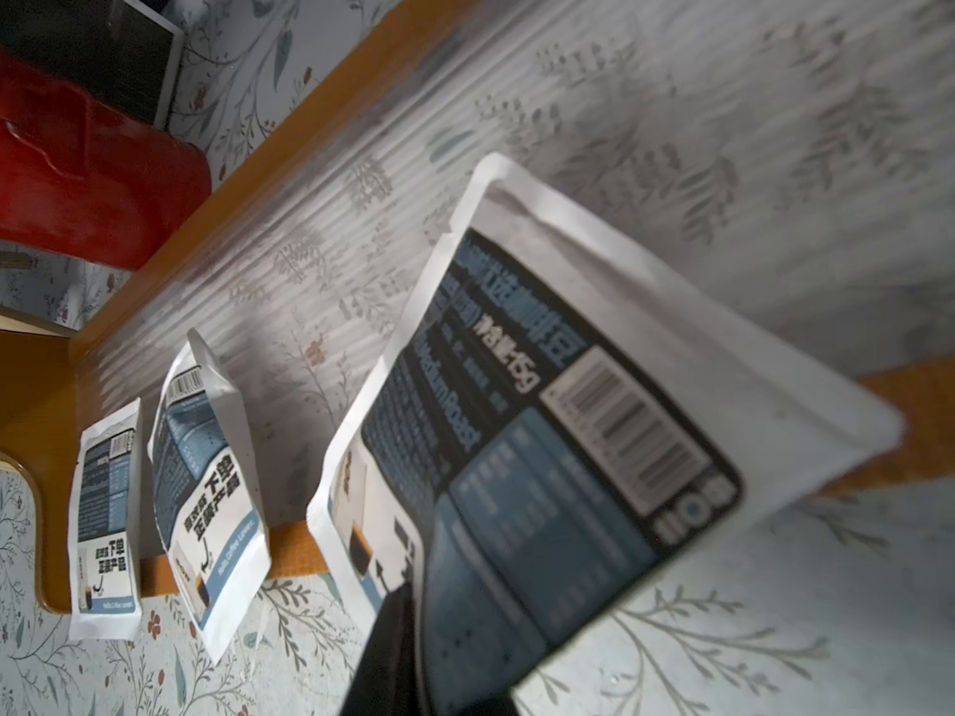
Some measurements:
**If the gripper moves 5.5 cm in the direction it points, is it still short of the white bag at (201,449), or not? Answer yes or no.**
yes

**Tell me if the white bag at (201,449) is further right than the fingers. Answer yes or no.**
no

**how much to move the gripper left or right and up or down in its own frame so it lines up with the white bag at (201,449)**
10.2 cm left and 2.3 cm down

